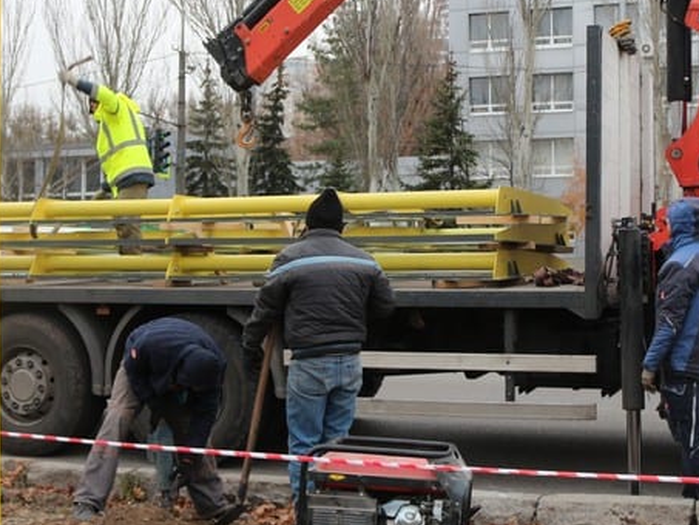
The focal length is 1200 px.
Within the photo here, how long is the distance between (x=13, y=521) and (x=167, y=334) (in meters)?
1.36

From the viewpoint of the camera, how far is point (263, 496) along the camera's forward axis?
7202 mm

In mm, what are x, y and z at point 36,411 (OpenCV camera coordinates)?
(-2218, 1054, 8837)

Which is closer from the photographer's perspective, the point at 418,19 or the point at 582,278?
the point at 582,278

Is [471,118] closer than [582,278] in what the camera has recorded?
No

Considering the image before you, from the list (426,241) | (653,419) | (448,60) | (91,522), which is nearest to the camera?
(91,522)

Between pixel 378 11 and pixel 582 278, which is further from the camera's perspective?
pixel 378 11

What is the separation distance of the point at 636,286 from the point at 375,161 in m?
24.5

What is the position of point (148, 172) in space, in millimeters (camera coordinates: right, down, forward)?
(-1592, -725, 9713)

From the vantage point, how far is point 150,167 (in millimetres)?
9750

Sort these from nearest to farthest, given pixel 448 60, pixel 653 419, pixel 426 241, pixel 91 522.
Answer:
pixel 91 522, pixel 426 241, pixel 653 419, pixel 448 60

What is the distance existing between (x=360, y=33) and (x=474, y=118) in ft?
52.5

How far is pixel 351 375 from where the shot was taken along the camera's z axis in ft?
21.9

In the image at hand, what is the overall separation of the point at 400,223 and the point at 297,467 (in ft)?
6.77

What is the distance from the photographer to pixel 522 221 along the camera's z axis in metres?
7.81

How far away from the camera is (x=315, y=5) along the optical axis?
326 inches

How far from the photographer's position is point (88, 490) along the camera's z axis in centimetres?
679

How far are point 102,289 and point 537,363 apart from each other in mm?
3125

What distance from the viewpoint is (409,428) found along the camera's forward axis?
9792mm

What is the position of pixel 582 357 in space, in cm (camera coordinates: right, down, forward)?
(148, 60, 752)

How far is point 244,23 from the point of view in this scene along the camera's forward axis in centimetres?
855

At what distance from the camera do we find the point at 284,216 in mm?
8144

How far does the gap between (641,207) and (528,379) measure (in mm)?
1579
